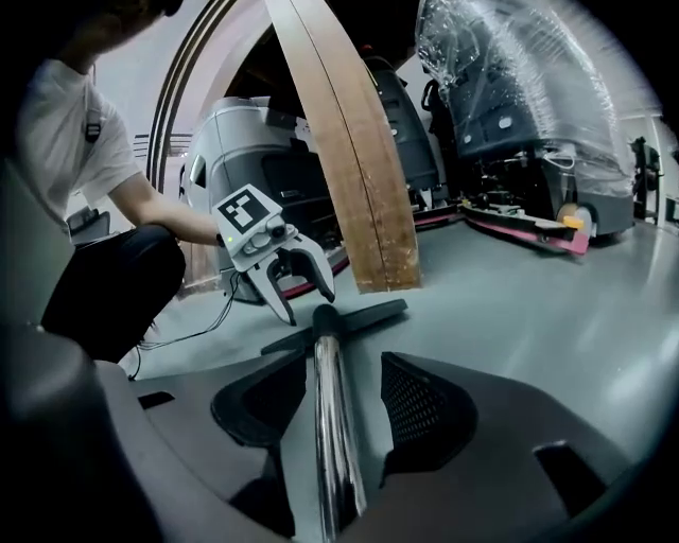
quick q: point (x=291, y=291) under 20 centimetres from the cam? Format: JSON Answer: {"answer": false}
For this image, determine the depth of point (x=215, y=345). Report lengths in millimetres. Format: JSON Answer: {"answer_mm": 358}
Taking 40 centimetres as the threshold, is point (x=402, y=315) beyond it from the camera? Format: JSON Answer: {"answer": false}
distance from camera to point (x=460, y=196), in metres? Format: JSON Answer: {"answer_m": 1.031}
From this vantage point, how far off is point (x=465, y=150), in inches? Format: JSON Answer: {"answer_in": 19.5}
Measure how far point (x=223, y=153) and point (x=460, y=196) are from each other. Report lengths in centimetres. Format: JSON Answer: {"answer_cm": 148.6}
